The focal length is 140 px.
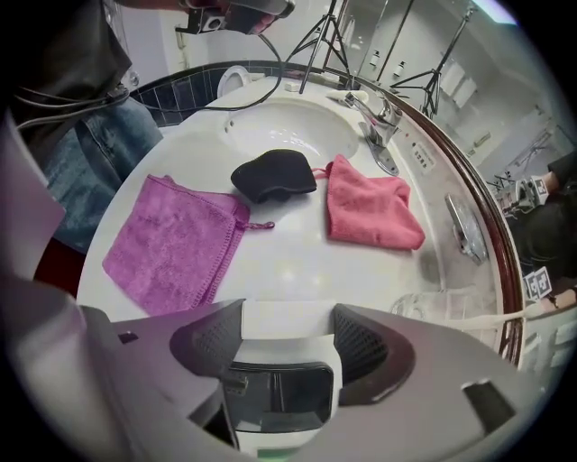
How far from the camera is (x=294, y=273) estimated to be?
0.134 m

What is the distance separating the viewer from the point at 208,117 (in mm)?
247

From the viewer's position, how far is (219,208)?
0.442ft

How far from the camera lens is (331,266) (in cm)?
14.3

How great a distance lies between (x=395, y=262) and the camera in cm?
15.8

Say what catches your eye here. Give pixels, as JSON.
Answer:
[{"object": "soap dish", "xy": [464, 229]}]

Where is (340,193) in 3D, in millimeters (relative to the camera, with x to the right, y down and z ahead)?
(65, -53, 166)

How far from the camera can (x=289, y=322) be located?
9.0 cm

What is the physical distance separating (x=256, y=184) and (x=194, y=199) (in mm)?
74

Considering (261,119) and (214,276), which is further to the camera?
(261,119)

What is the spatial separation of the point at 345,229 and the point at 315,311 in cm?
9.5

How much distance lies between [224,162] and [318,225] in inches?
6.67

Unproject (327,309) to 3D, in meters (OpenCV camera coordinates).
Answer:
(0.028, 0.056, 0.093)

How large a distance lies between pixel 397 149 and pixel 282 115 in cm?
38.8

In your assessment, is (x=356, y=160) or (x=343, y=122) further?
(x=343, y=122)

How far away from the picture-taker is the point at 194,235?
0.120 m

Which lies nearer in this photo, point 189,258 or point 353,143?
point 189,258

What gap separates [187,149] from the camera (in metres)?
0.191
